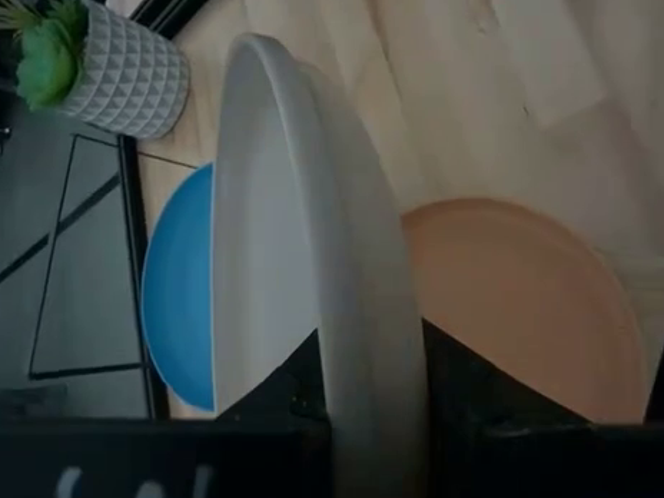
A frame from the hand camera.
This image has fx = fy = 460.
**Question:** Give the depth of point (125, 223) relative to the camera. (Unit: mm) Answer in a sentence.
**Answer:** Point (125, 223) sits 608 millimetres from the camera.

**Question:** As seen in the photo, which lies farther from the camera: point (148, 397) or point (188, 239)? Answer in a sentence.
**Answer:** Between point (148, 397) and point (188, 239), the object deeper in the scene is point (148, 397).

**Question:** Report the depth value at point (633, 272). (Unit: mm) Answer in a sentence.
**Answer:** Point (633, 272) has a depth from the camera of 277 millimetres.

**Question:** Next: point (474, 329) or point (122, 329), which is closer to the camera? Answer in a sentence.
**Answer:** Between point (122, 329) and point (474, 329), the nearer to the camera turns out to be point (474, 329).

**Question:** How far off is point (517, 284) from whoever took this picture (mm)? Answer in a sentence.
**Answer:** The camera is separated from point (517, 284) by 271 millimetres.

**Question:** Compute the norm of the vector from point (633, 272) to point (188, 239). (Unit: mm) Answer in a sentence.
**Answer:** A straight line from point (633, 272) to point (188, 239) would be 342 millimetres long.

